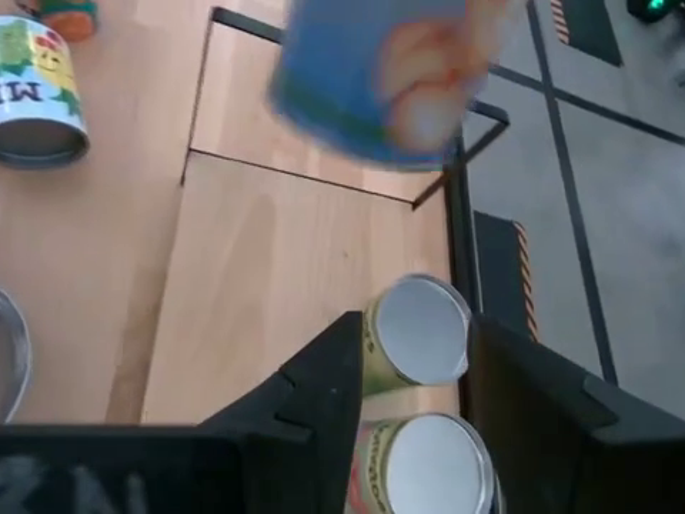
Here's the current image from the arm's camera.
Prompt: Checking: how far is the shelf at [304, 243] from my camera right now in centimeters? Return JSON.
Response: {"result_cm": 37.3}

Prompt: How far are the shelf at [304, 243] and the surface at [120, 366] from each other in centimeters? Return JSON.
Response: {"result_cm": 15.8}

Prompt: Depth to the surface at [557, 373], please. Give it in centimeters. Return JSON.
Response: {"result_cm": 7.0}

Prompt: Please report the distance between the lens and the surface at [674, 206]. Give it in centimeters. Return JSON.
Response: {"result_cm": 214.5}

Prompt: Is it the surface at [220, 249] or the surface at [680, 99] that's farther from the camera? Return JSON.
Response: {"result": "surface at [680, 99]"}

